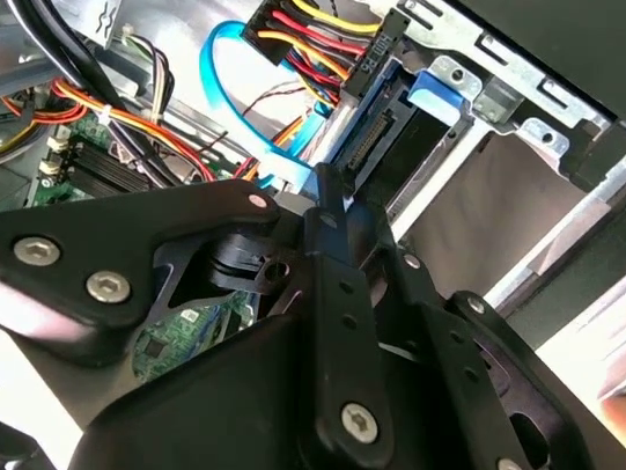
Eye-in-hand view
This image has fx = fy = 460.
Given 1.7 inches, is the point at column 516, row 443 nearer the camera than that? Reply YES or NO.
NO
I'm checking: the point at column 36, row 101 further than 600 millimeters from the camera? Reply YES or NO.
NO
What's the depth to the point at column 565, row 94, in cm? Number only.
12.8
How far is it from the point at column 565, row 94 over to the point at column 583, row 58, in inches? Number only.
0.4
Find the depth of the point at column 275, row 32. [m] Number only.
0.136
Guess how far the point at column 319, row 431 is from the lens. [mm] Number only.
62
